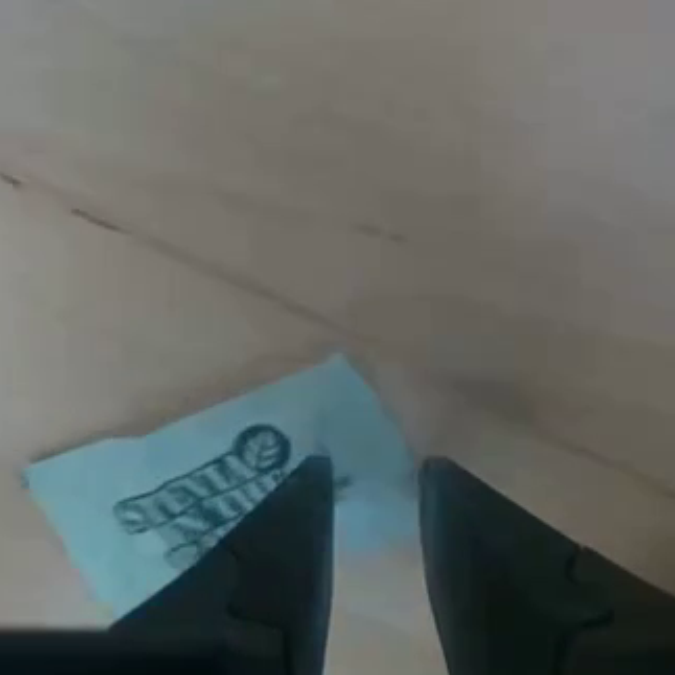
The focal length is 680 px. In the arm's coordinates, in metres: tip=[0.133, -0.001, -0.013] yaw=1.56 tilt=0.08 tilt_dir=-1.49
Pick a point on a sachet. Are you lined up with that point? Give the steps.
Sachet: pixel (199, 492)
Where the gripper would land: (374, 473)
Offset right in the picture ≈ -0.029 m
Offset up in the picture ≈ -0.005 m
Picture right, in the arm's axes = (cos(yaw), sin(yaw)) = (cos(1.56), sin(1.56)) = (0.011, 1.000)
Picture up, in the arm's axes = (-sin(yaw), cos(yaw)) = (-1.000, 0.011)
Move = offset right * picture right + offset up * picture up = -0.029 * (0.011, 1.000) + (-0.005) * (-1.000, 0.011) = (0.005, -0.029) m
Goal = tip + move = (0.133, -0.001) + (0.005, -0.029) = (0.138, -0.030) m
Length of the move = sqrt(0.005^2 + (-0.029)^2) = 0.029 m
Lined up (within 0.02 m)? 0.029 >= 0.02, so no
